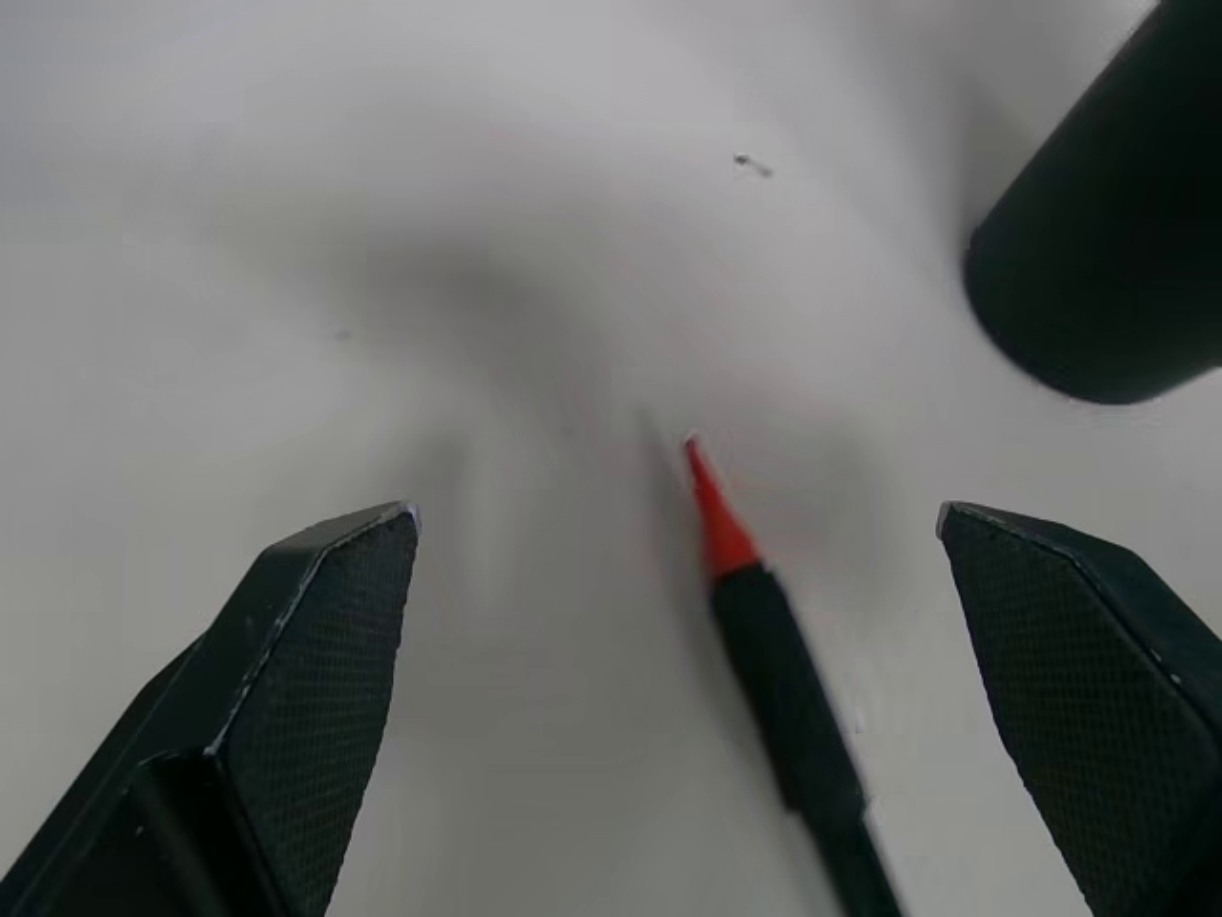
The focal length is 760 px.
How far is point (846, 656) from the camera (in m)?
0.141
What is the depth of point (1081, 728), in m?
0.071
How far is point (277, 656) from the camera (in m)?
0.064
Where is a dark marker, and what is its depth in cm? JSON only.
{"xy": [774, 669], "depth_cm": 13.4}
